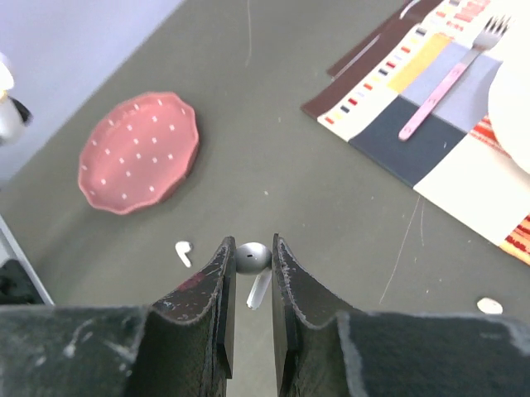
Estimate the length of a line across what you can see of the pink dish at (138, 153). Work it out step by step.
Actual size ≈ 19.3 cm
Opposite edges: (94, 207), (183, 102)
Size in pixels = √((183 - 94)² + (207 - 102)²) = 138 px
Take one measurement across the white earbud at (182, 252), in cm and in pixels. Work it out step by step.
Actual size ≈ 2.5 cm
Opposite edges: (182, 262), (184, 241)
Size in pixels = √((184 - 182)² + (262 - 241)²) = 21 px
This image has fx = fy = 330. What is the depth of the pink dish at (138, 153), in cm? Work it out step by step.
Depth = focal length × actual size / size in pixels = 330 × 19.3 / 138 = 46.2 cm
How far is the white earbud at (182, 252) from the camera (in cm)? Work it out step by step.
Depth = focal length × actual size / size in pixels = 330 × 2.5 / 21 = 39.3 cm
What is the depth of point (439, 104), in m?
0.372
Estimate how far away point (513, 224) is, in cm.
29.9
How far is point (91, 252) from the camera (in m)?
0.440
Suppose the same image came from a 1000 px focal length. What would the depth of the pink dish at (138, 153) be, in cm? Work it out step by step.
Depth = focal length × actual size / size in pixels = 1000 × 19.3 / 138 = 139.9 cm
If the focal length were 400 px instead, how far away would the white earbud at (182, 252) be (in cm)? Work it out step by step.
Depth = focal length × actual size / size in pixels = 400 × 2.5 / 21 = 47.6 cm
